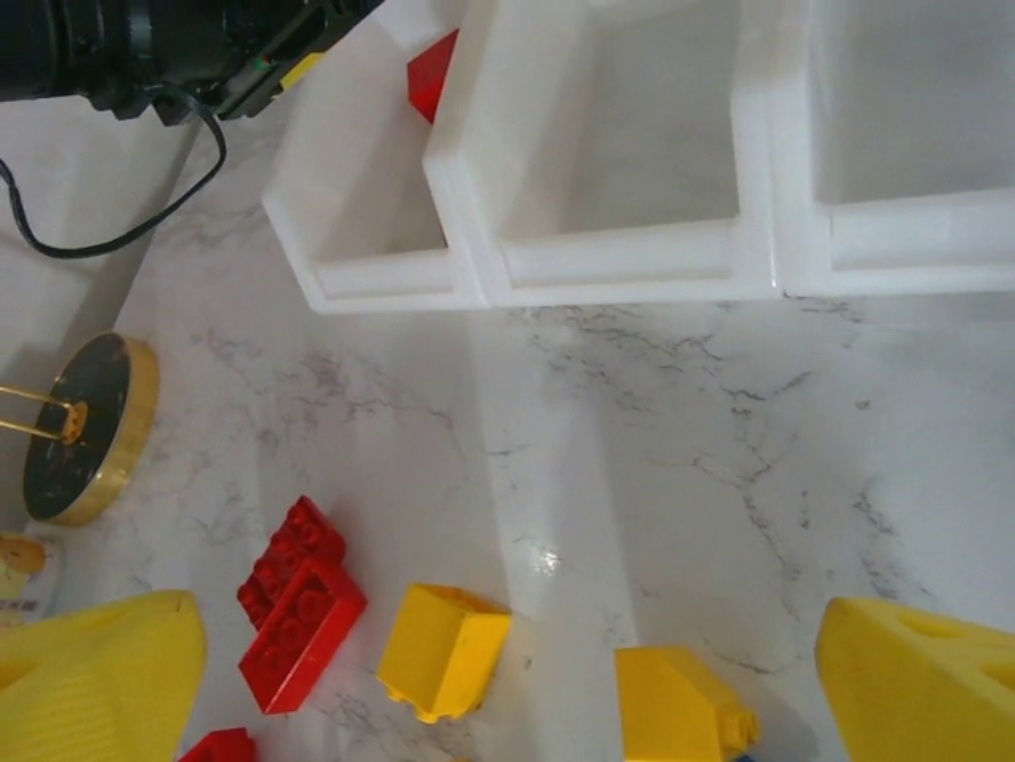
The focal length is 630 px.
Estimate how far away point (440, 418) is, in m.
0.31
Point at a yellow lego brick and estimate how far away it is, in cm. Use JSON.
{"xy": [682, 715], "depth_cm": 17.9}
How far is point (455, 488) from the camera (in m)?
0.29
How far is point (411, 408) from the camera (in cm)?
32.1
